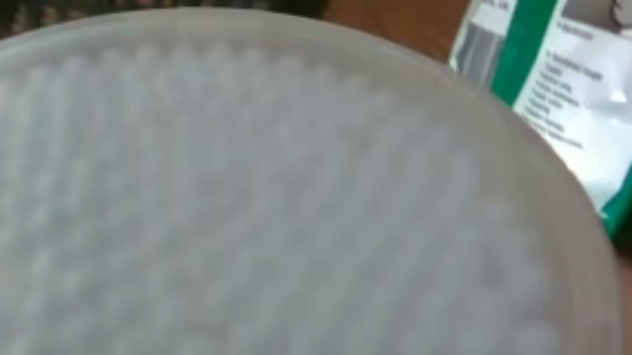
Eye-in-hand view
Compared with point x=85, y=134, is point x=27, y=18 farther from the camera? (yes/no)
yes
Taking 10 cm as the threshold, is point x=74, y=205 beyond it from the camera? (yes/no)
no
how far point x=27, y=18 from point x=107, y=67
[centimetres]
They're about 46.5 cm apart.
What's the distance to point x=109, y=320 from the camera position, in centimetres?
Roughly 6.6 cm.
